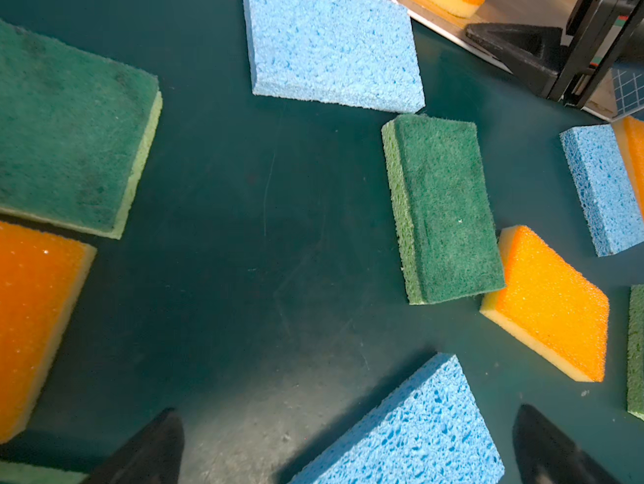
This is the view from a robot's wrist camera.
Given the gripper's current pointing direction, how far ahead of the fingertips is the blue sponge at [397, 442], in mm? 42 mm
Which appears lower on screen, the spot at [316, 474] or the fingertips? the spot at [316, 474]
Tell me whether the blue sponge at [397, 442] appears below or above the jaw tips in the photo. below
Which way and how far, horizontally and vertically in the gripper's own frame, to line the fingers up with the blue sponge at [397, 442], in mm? right: 25 mm, down: 89 mm
